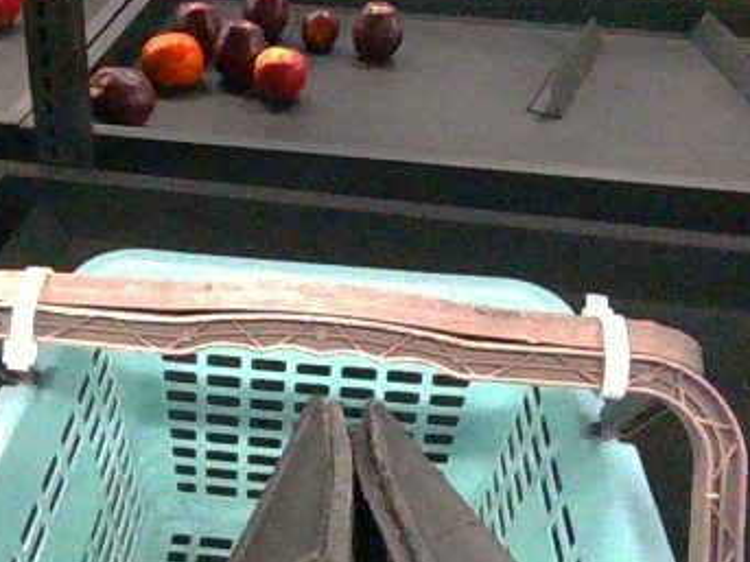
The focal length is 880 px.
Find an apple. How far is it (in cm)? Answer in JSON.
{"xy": [280, 66], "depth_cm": 120.9}
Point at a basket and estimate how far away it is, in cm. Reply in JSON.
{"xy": [112, 479], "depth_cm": 51.1}
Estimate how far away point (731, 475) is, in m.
0.285
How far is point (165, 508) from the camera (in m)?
0.582
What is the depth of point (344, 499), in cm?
8.0
